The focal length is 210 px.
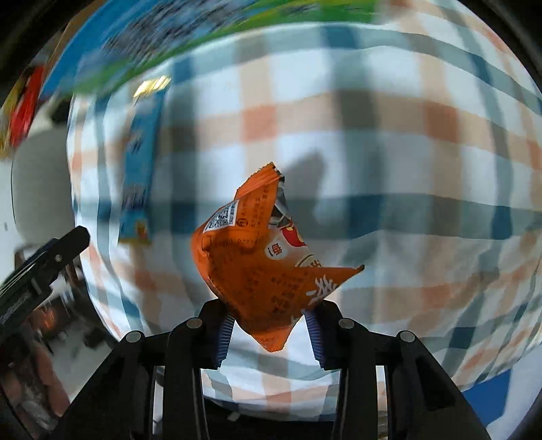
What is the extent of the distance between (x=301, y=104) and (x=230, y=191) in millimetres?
76

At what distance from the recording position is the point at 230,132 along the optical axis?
5.20 inches

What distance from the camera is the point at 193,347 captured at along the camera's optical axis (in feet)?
0.209

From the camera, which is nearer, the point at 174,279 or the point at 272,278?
the point at 272,278

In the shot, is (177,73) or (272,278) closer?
(272,278)

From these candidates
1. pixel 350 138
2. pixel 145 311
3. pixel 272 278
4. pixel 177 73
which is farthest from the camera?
pixel 145 311

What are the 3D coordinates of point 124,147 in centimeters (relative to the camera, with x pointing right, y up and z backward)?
(-14.7, 8.4, -16.4)

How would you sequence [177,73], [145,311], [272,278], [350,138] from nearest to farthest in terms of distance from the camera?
[272,278], [350,138], [177,73], [145,311]

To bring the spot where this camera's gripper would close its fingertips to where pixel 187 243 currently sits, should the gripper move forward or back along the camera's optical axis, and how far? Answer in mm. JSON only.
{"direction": "forward", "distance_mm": 35}

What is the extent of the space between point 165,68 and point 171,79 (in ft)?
0.066

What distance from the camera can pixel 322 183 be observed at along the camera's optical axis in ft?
0.403

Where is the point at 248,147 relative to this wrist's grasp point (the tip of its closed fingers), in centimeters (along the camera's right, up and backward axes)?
(-1.5, 9.1, -0.1)

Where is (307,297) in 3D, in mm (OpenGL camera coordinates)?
(16, -28, -81)

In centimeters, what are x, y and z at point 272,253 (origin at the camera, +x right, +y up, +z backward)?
(0.2, -1.0, -8.6)

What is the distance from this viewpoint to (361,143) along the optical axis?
0.359 ft

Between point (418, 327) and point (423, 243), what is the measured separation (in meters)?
0.076

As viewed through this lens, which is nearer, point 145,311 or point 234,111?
point 234,111

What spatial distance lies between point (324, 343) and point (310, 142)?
0.108 metres

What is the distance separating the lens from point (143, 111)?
0.496 feet

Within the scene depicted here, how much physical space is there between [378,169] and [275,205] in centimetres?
7.2

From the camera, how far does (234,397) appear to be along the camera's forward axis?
19.4 centimetres

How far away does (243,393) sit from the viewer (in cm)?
18.6

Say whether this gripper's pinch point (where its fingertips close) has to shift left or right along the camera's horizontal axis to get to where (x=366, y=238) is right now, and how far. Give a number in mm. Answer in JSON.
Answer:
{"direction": "right", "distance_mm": 62}

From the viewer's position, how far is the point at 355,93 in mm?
102

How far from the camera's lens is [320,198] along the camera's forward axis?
12.6 cm

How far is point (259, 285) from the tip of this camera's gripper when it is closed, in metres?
0.046

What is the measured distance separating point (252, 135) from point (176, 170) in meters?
0.069
